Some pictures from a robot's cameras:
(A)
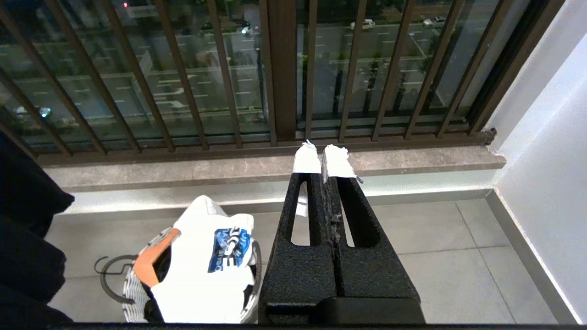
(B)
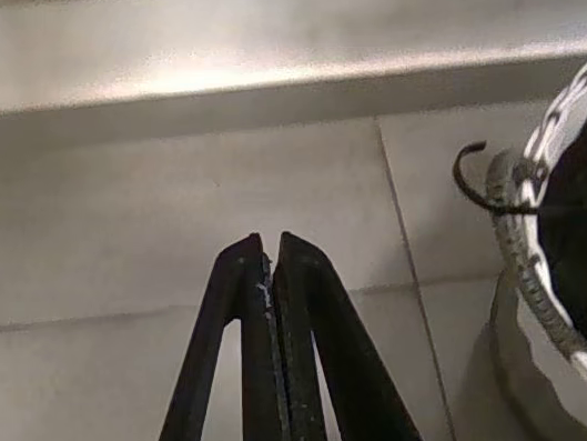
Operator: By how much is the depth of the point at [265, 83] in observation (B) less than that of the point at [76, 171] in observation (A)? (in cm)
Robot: 25.4
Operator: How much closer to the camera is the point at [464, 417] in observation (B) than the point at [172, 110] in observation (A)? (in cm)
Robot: 27.3
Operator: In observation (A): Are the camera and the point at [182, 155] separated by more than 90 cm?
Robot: Yes
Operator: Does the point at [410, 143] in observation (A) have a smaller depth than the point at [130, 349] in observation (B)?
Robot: No
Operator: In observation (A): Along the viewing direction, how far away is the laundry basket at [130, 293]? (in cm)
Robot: 81.7
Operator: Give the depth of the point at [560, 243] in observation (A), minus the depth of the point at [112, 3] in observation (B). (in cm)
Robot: 26.7
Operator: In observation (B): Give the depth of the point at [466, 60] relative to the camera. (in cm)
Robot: 90.3
